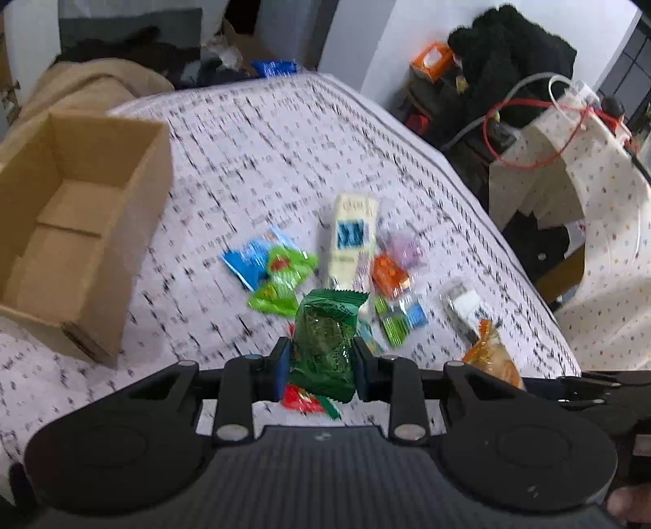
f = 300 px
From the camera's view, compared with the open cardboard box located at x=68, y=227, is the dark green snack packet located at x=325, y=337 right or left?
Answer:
Right.
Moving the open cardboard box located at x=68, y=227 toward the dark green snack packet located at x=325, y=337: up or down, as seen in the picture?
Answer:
Down.
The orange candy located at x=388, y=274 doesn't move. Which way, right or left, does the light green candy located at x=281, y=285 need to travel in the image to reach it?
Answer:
Right.
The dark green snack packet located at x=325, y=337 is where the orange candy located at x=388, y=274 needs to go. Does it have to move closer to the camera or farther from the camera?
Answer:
Closer.
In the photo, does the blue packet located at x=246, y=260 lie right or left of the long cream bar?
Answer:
Left.
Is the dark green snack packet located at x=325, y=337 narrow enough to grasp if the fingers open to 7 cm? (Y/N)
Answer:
Y.
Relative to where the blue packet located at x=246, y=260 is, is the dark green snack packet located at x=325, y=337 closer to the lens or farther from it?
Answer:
Closer.
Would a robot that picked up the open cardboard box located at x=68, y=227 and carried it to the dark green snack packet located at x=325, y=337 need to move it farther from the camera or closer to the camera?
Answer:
Closer.
